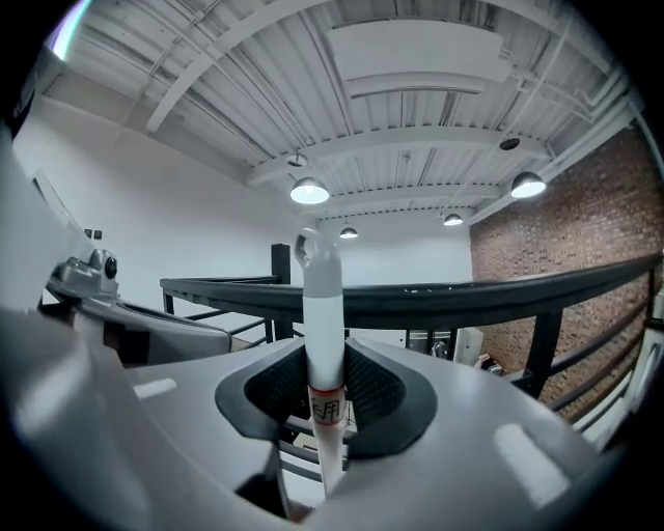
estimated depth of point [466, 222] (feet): 14.0
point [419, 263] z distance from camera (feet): 15.7
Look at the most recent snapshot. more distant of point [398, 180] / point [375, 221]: point [375, 221]
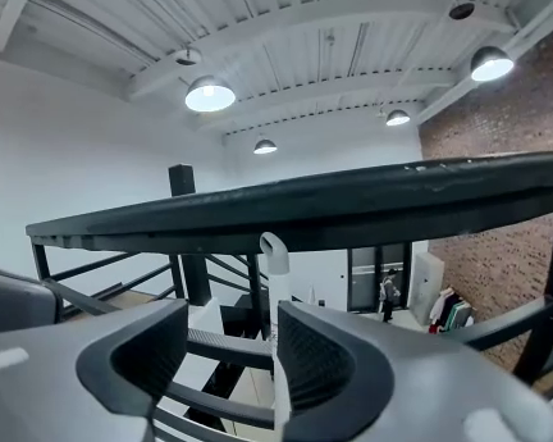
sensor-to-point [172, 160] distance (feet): 9.6
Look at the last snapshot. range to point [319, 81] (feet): 10.5
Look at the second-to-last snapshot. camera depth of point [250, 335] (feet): 8.4
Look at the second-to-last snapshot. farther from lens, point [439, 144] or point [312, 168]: point [312, 168]
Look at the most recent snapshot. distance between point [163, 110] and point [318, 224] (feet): 12.0
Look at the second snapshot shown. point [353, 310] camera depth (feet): 18.7
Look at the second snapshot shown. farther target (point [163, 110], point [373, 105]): point [373, 105]
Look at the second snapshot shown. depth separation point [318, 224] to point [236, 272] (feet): 7.1
